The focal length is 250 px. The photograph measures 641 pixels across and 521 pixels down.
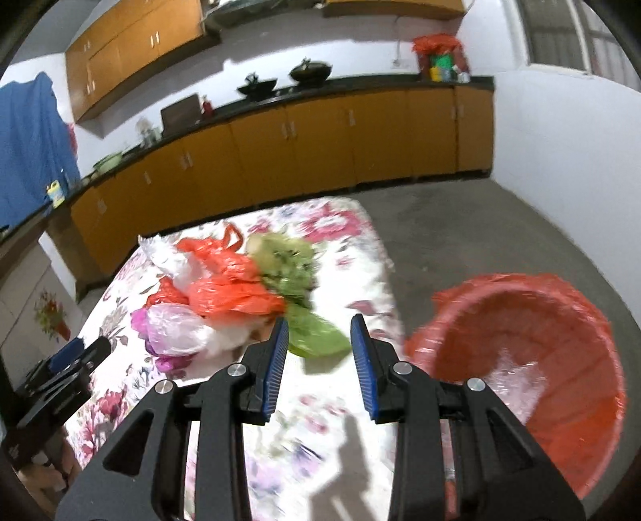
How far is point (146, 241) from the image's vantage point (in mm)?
274

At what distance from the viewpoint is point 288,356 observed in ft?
0.730

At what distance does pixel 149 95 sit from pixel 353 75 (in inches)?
73.27

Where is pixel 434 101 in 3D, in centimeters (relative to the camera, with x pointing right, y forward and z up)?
(75.7, 126.0, 105.8)

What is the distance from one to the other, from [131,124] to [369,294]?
2.708 m

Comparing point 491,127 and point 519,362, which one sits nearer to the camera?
point 519,362

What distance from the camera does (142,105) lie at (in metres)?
1.530

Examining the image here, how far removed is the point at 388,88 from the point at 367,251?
1437 millimetres

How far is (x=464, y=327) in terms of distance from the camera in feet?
0.724

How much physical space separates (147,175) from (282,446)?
2002 millimetres

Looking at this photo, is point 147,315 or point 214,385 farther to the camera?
point 147,315

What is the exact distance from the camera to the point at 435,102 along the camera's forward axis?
126.6 cm

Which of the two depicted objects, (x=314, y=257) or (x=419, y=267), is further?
(x=419, y=267)

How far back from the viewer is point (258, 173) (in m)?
1.550

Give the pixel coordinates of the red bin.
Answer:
(533, 361)

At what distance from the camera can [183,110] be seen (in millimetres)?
1606

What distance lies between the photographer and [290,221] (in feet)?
1.430

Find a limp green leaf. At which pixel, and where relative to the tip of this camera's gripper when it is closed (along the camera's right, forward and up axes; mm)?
(316, 338), offset (-4, 85, -33)

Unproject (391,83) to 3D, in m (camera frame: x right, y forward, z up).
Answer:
(0.448, 1.214, 1.117)
